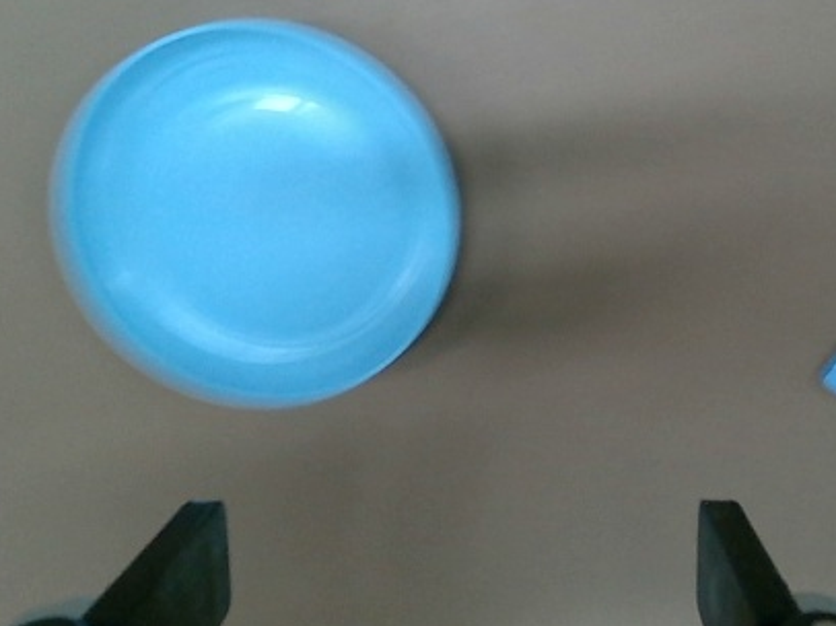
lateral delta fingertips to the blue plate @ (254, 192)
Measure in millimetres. 125mm left
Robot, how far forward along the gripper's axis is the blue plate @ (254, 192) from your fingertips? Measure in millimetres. ~255mm
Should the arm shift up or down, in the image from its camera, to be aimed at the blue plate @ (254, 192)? Up
